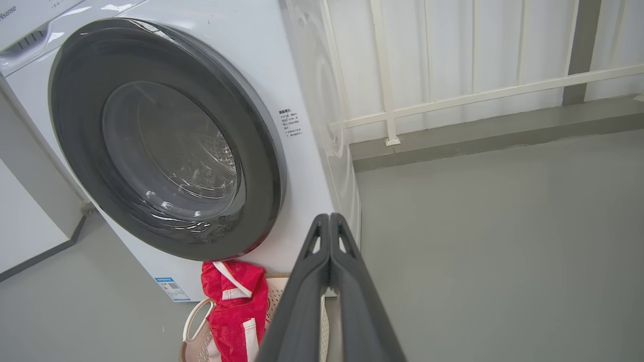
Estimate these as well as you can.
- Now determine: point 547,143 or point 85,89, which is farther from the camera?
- point 547,143
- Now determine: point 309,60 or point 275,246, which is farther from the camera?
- point 275,246
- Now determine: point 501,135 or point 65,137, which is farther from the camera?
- point 501,135
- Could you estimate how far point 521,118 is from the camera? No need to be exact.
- 49 inches
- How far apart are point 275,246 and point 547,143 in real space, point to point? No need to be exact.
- 53 inches
